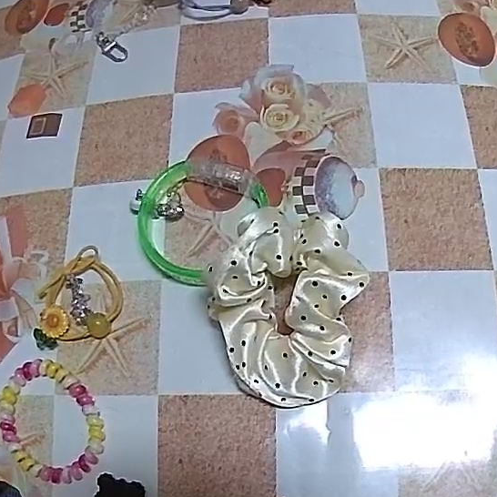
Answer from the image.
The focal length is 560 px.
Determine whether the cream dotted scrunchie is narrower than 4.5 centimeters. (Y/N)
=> N
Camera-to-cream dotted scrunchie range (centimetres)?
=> 28.3
